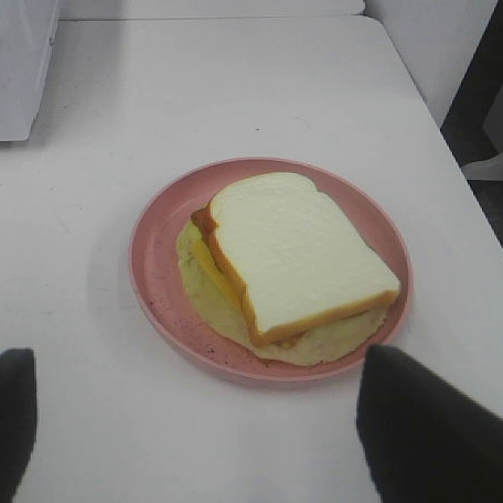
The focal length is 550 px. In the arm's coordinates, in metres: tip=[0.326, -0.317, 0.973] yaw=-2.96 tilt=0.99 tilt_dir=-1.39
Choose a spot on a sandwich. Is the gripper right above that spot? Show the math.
Sandwich: at (298, 254)
Where the gripper would land: below the picture
Error right in the picture ≈ 0.077 m
Error up in the picture ≈ 0.174 m
Picture right, in the arm's axes = (cos(yaw), sin(yaw)) = (cos(-2.96), sin(-2.96)) = (-0.984, -0.181)
Picture up, in the arm's axes = (-sin(yaw), cos(yaw)) = (0.181, -0.984)
Move = error right × picture right + error up × picture up = 0.077 × (-0.984, -0.181) + 0.174 × (0.181, -0.984) = (-0.044, -0.185) m
Target = tip + move = (0.326, -0.317) + (-0.044, -0.185) = (0.282, -0.502) m
Distance to move = √((-0.044)² + (-0.185)²) = 0.190 m
Lined up (within 0.02 m)? 0.190 ≥ 0.02, so no
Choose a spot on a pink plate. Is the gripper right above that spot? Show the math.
Pink plate: at (156, 277)
Where the gripper would land: below the picture
Error right in the picture ≈ -0.024 m
Error up in the picture ≈ 0.183 m
Picture right, in the arm's axes = (cos(yaw), sin(yaw)) = (cos(-2.96), sin(-2.96)) = (-0.984, -0.181)
Picture up, in the arm's axes = (-sin(yaw), cos(yaw)) = (0.181, -0.984)
Move = error right × picture right + error up × picture up = -0.024 × (-0.984, -0.181) + 0.183 × (0.181, -0.984) = (0.057, -0.176) m
Target = tip + move = (0.326, -0.317) + (0.057, -0.176) = (0.383, -0.493) m
Distance to move = √(0.057² + (-0.176)²) = 0.185 m
Lined up (within 0.02 m)? 0.185 ≥ 0.02, so no
